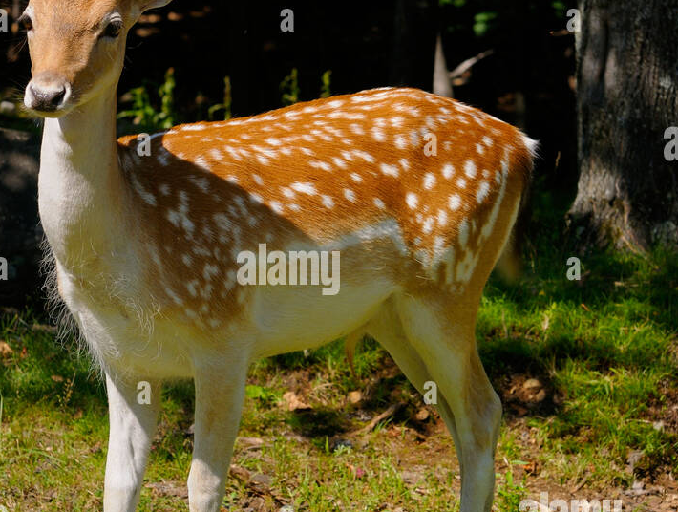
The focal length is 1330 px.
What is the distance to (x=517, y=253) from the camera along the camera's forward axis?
20.9 feet

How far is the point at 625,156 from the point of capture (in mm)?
8905

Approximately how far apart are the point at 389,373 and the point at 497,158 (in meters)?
2.35

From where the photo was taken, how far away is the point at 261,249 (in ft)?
17.0

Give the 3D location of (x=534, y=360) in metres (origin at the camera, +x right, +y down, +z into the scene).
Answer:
(1.16, 0.62, 7.94)

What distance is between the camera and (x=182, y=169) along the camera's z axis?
17.2 feet

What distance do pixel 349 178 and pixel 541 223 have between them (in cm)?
466

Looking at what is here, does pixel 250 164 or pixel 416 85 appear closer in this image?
pixel 250 164

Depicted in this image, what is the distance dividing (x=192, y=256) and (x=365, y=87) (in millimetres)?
10717

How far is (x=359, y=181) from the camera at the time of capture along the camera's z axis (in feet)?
18.1

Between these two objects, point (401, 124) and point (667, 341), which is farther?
point (667, 341)

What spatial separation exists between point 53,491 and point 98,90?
284 cm

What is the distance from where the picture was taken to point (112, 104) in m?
4.77

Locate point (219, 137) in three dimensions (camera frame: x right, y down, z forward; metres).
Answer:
(-0.50, -0.49, 5.53)

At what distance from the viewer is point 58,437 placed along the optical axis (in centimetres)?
718

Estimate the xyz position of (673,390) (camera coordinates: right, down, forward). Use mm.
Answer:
(1921, 772, 7697)

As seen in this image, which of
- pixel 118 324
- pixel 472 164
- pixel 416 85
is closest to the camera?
pixel 118 324

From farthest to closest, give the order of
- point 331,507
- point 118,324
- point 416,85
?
point 416,85 → point 331,507 → point 118,324

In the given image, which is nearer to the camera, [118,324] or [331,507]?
[118,324]

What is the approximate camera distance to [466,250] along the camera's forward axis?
572 cm

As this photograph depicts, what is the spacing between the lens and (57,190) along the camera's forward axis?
4.73 m

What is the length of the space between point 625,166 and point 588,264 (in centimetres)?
72

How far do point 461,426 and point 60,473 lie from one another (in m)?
2.31
